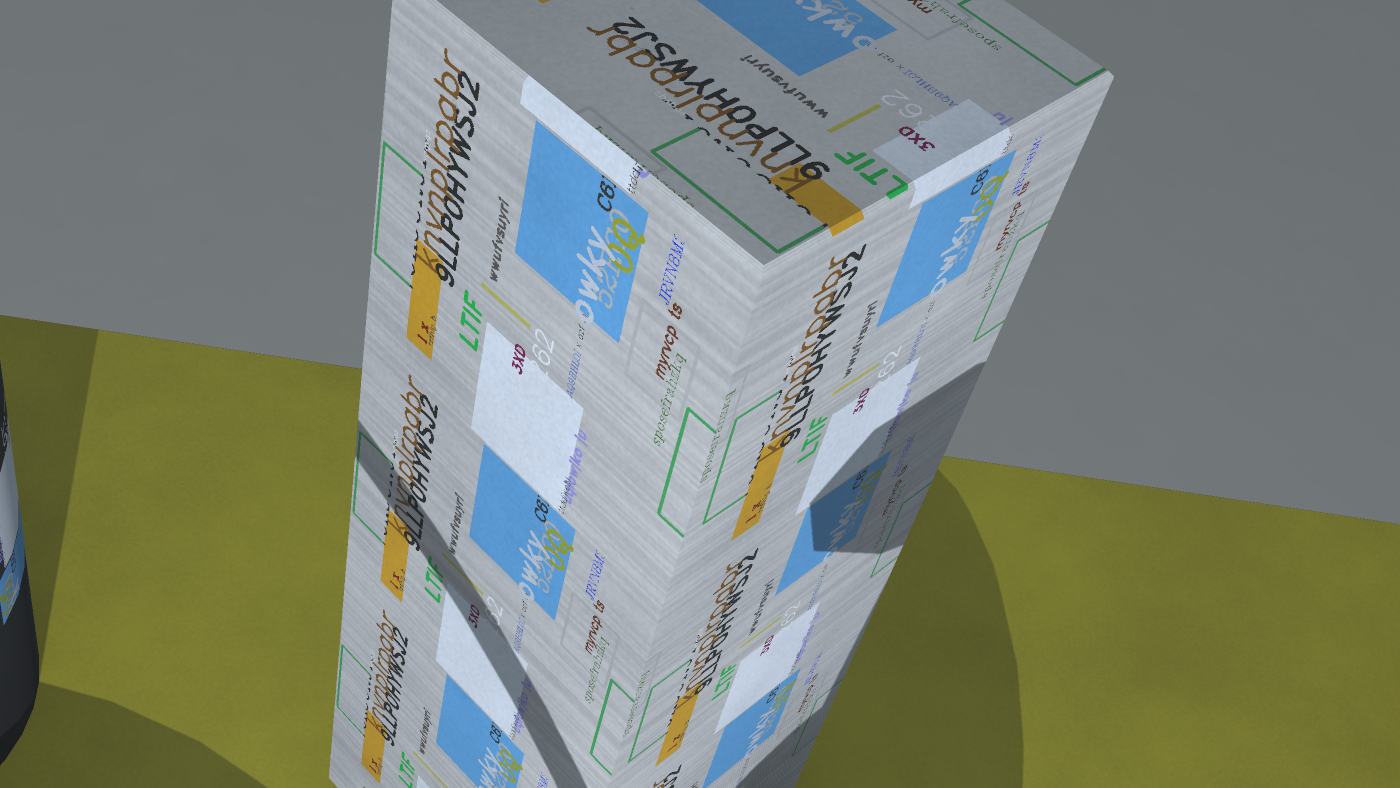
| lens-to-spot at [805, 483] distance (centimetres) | 25.7 |
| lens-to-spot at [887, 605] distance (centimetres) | 43.1 |
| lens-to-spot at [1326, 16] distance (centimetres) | 206.0 |
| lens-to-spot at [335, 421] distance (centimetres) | 43.7 |
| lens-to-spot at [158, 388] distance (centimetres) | 43.3 |
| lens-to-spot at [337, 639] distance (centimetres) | 39.3 |
